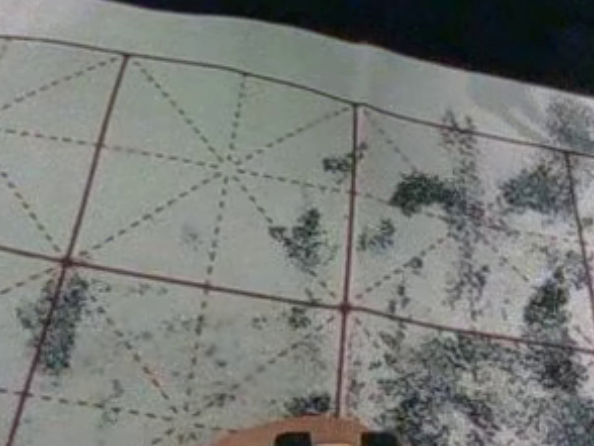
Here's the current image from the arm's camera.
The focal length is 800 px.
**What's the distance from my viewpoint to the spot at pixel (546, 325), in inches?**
About 11.7 in.

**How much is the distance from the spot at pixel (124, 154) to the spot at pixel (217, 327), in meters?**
About 0.080 m, straight-line.

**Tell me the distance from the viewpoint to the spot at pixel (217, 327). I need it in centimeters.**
Approximately 27.2 cm.

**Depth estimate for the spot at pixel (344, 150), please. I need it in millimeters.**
Roughly 326 mm.

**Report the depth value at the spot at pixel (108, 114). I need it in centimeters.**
Maybe 31.3 cm.

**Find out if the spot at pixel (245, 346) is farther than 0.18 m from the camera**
yes

